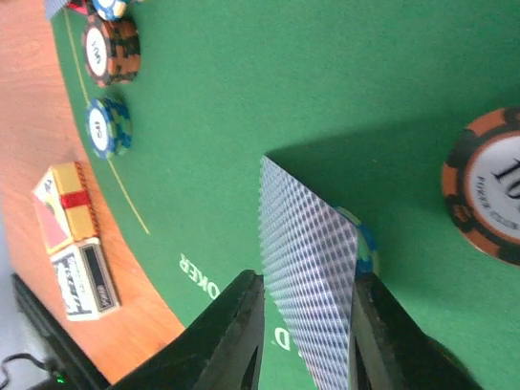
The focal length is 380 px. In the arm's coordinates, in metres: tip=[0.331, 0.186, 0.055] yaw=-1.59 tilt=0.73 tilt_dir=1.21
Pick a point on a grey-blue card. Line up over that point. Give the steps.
Grey-blue card: pixel (306, 247)
Going straight down, the gripper lands at: (343, 270)
Offset right in the picture ~ -0.023 m
Offset up in the picture ~ -0.003 m
Picture right, in the arm's axes = (cos(yaw), sin(yaw)) = (cos(-1.59), sin(-1.59)) = (-0.019, -1.000)
Picture up, in the arm's axes = (-sin(yaw), cos(yaw)) = (1.000, -0.019)
Move = offset right * picture right + offset up * picture up = -0.023 * (-0.019, -1.000) + (-0.003) * (1.000, -0.019) = (-0.003, 0.023) m
New position = tip + move = (0.331, 0.186) + (-0.003, 0.023) = (0.328, 0.209) m
Distance to move = sqrt((-0.003)**2 + 0.023**2) = 0.023 m
Already lined up (within 0.02 m)? 0.023 >= 0.02, so no
